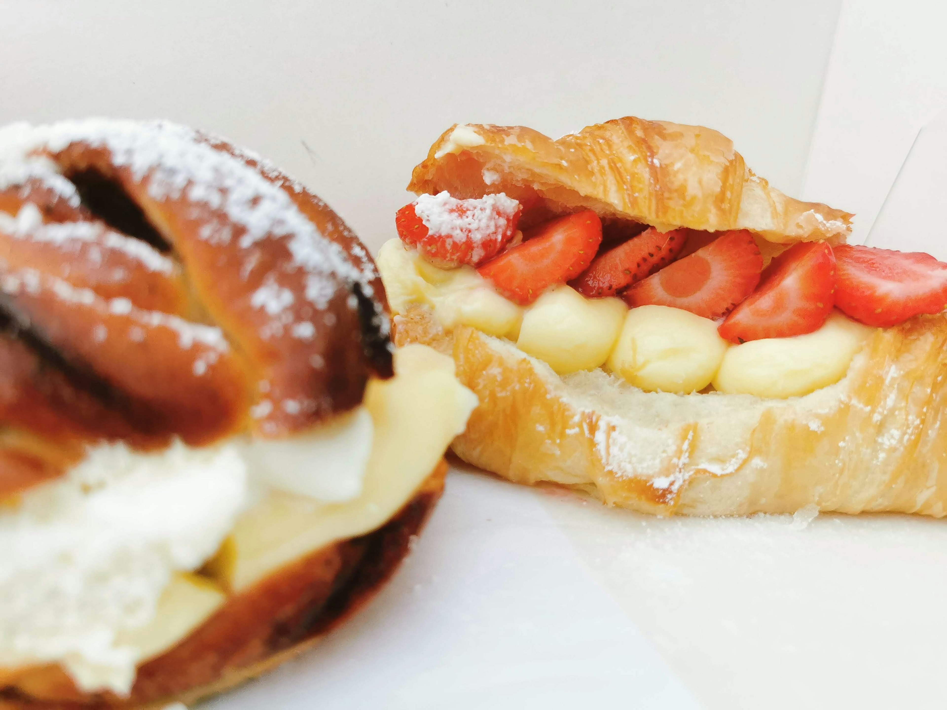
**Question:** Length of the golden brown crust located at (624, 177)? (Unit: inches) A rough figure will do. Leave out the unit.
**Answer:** 4

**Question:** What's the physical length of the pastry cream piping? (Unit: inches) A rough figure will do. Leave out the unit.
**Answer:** 4

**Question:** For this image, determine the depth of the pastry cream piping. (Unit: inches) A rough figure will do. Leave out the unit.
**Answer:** 9

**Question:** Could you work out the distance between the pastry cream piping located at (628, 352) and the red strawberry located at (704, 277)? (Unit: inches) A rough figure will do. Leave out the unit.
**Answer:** 1

